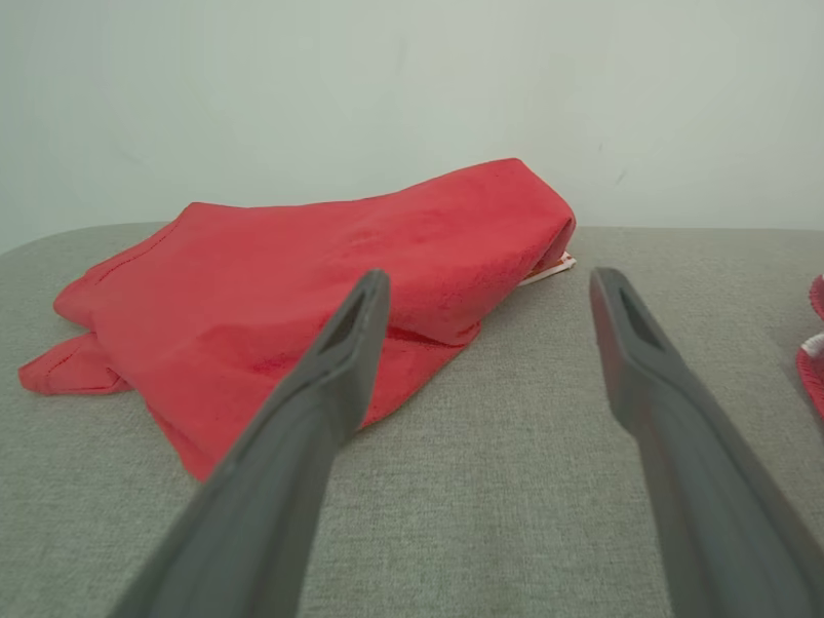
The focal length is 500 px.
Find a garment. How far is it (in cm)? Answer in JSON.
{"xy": [252, 298], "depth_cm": 27.0}
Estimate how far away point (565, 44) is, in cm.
55.7
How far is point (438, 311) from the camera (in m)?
0.255
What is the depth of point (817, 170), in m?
0.649
